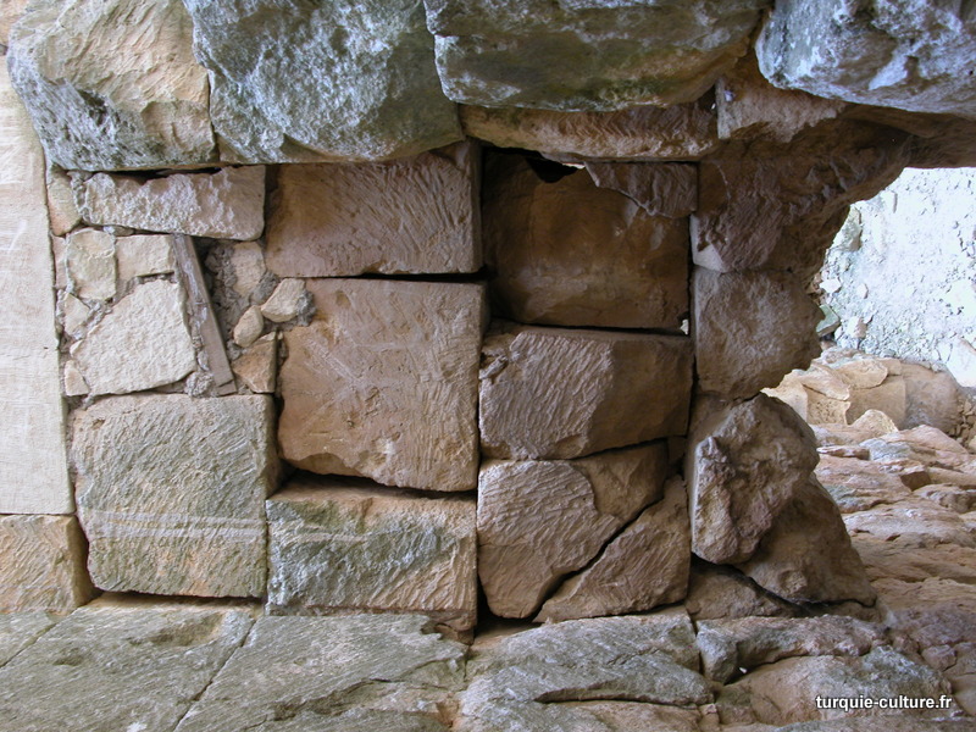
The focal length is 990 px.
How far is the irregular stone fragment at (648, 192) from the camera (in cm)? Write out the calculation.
Opposite edges: (588, 173), (697, 173)
Physical size ≈ 30.5 cm
Size in the image = 697 − 588 = 109 px
Depth = focal length × physical size / size in the image = 990 × 30.5 / 109 = 277.0 cm
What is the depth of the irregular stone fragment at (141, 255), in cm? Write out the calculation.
Opposite edges: (116, 258), (173, 258)
Physical size ≈ 13.4 cm
Size in the image = 173 − 116 = 57 px
Depth = focal length × physical size / size in the image = 990 × 13.4 / 57 = 232.7 cm
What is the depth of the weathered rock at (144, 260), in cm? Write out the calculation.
Opposite edges: (116, 257), (173, 257)
Physical size ≈ 13.4 cm
Size in the image = 173 − 116 = 57 px
Depth = focal length × physical size / size in the image = 990 × 13.4 / 57 = 232.7 cm
